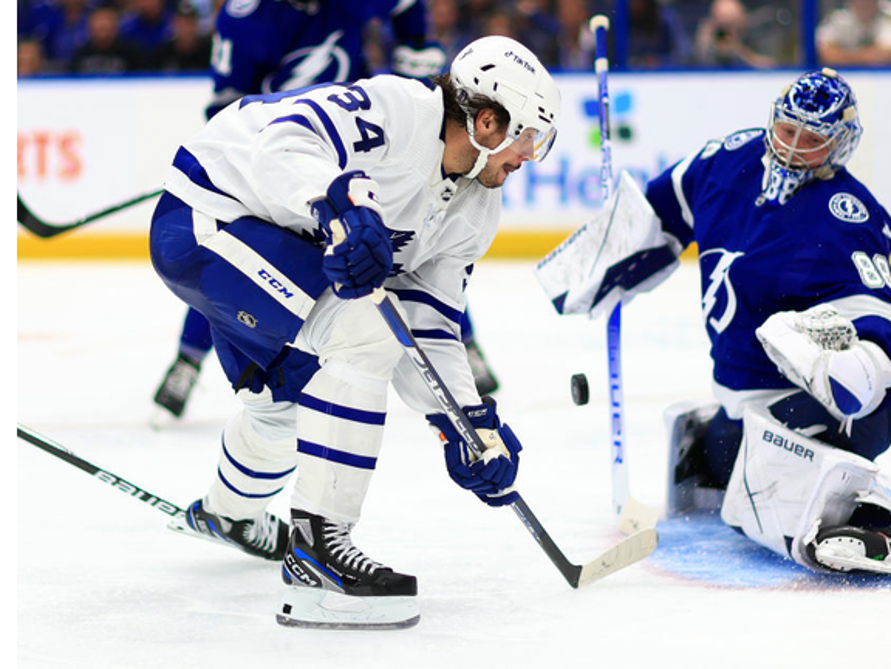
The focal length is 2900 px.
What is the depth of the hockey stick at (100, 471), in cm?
510.0
